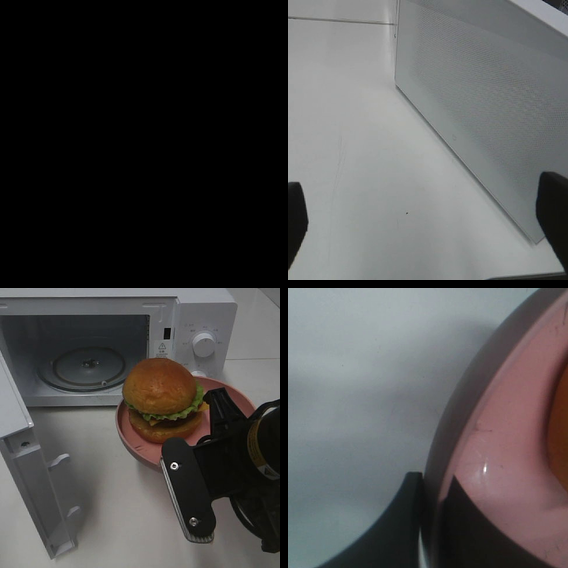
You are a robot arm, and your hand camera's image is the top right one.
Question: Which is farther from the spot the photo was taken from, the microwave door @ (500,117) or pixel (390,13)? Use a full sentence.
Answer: Seen from the camera, of the microwave door @ (500,117) and pixel (390,13) the further one is pixel (390,13).

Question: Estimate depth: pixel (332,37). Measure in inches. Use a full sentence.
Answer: Relative to the camera, pixel (332,37) sits at a depth of 23.8 in.

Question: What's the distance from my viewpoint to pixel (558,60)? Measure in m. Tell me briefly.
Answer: The range from the camera to pixel (558,60) is 0.248 m.

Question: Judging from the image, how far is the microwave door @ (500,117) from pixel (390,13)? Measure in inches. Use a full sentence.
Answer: The segment joining the microwave door @ (500,117) and pixel (390,13) has a length of 17.8 in.

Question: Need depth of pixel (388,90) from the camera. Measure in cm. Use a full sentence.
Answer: Relative to the camera, pixel (388,90) sits at a depth of 51.1 cm.

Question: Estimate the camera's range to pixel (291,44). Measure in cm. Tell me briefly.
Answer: The depth of pixel (291,44) is 57.3 cm.

